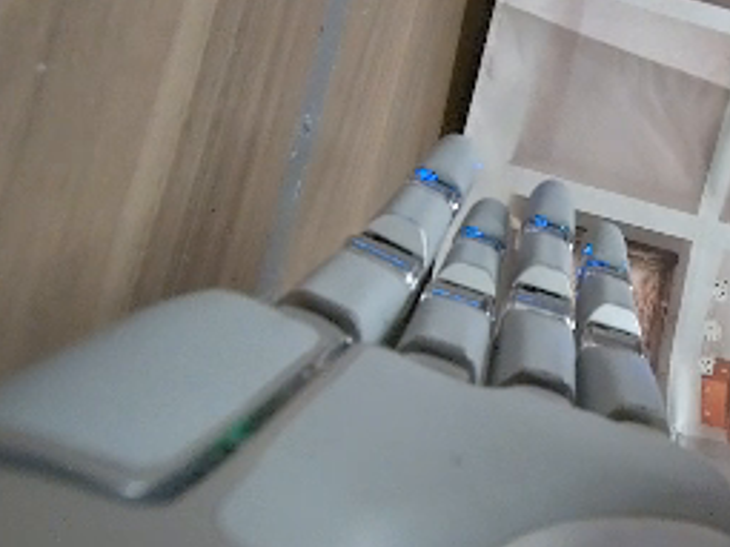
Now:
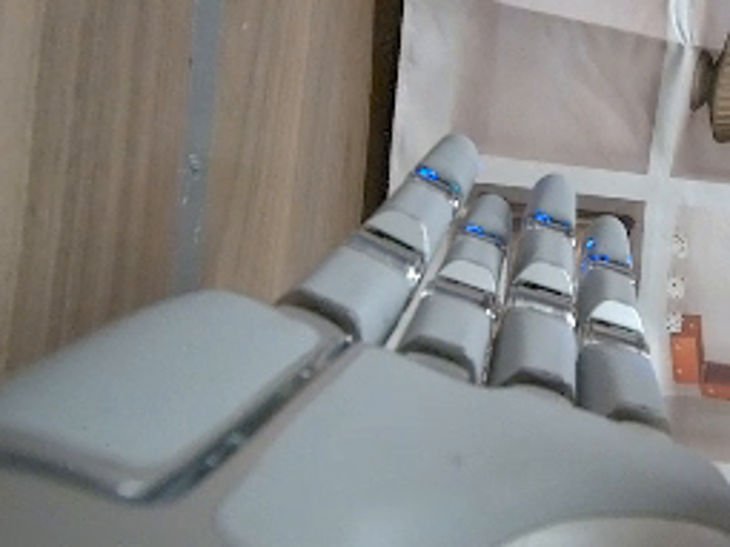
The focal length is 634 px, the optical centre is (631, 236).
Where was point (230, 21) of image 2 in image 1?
[356, 3]
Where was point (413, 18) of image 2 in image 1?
[497, 36]
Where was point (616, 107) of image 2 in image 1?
[675, 146]
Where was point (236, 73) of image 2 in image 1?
[351, 50]
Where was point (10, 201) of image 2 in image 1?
[174, 114]
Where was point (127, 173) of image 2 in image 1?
[258, 116]
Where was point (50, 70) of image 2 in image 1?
[224, 7]
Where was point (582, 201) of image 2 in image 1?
[631, 232]
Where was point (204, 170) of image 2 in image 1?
[313, 131]
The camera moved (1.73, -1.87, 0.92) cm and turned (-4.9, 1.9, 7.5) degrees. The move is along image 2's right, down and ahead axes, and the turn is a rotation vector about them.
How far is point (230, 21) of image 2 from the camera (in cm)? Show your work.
In image 1: (356, 3)
Lens distortion: small, but non-square pixels can throw off triangulation
Depth by eye ≈ 23.3 cm
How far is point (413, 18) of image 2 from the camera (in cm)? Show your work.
In image 1: (497, 36)
Lens distortion: small, but non-square pixels can throw off triangulation
Depth by eye ≈ 41.4 cm
